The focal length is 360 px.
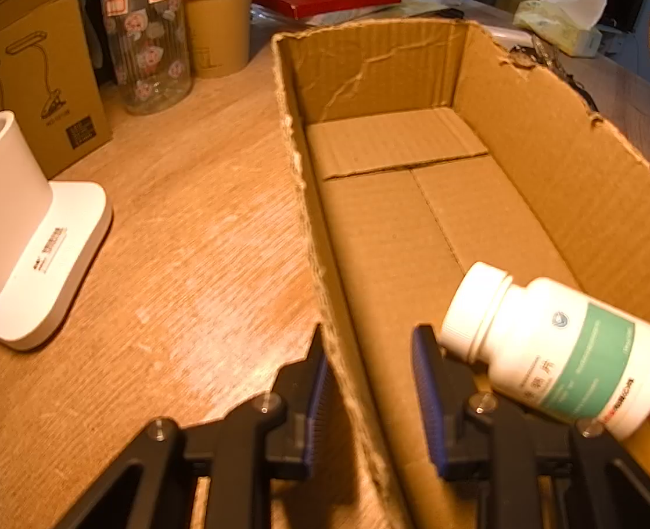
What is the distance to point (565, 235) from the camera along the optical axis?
0.459 feet

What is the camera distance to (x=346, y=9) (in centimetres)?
34.2

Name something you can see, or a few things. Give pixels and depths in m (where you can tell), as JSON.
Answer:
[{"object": "white pill bottle", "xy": [558, 342], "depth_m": 0.082}, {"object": "open cardboard box", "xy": [575, 174], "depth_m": 0.126}, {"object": "glass jar", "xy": [146, 46]}, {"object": "lamp carton", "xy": [11, 64]}]

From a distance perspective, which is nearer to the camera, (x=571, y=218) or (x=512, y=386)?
(x=512, y=386)

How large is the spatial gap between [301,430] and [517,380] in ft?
0.208

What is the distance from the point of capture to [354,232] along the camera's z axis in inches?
6.37

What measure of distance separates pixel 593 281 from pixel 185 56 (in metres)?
0.306

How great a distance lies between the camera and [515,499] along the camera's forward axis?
0.046 m

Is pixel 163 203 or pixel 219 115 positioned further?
pixel 219 115

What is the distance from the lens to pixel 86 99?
0.609ft

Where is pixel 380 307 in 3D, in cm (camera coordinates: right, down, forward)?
(2.2, 1.7, 13.9)

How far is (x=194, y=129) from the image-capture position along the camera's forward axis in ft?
0.727

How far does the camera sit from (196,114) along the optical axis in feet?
0.767

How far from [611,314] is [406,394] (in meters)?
0.075

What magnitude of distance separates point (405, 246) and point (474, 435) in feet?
0.326

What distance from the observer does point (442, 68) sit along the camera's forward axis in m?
0.192

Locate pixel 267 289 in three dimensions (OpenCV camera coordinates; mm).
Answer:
(-24, 10, 148)

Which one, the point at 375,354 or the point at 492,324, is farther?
the point at 375,354
